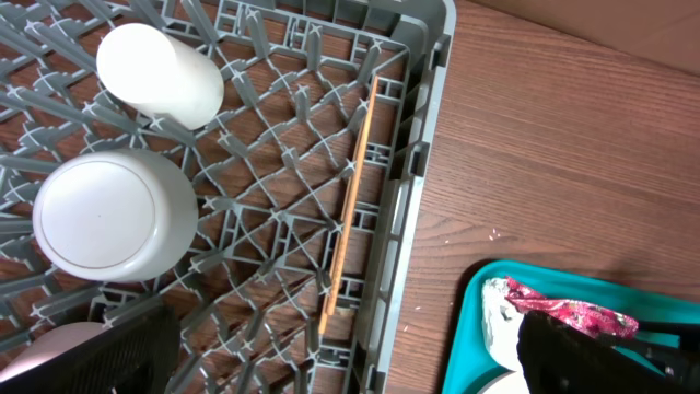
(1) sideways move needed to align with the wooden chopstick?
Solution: right by 0.4 inches
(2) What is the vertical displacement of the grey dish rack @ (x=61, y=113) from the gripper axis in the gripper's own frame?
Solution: up by 0.1 inches
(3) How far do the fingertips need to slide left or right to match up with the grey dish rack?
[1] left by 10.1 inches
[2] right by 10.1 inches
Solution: 1
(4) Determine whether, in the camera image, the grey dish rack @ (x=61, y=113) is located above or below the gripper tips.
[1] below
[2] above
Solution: 2
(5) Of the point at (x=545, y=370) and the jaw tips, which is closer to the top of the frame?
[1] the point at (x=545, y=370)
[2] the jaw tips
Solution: 2
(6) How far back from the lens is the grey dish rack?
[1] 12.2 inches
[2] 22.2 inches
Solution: 1
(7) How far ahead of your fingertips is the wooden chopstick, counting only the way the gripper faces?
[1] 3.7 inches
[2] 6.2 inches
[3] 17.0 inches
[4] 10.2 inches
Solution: 4
